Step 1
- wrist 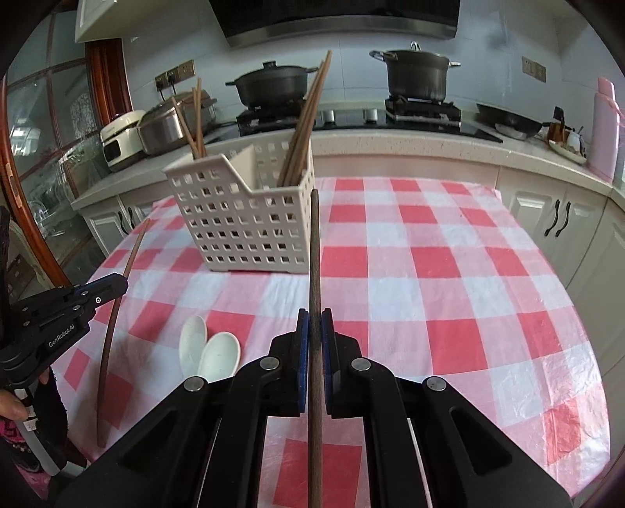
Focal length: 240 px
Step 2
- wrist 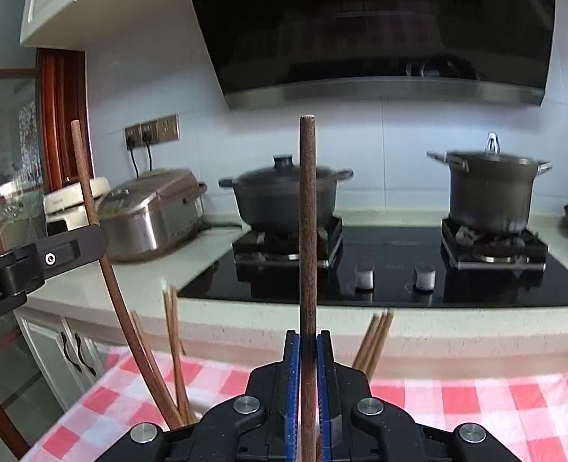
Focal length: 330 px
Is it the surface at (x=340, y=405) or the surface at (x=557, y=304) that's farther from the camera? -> the surface at (x=557, y=304)
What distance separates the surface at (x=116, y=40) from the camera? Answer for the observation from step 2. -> approx. 104.6 centimetres
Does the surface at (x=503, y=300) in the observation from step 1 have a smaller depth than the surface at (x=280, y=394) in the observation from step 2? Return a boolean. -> false
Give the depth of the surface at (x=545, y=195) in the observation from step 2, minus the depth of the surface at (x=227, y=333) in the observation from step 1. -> 58.5 centimetres
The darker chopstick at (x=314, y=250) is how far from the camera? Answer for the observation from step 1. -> approx. 16.6 centimetres
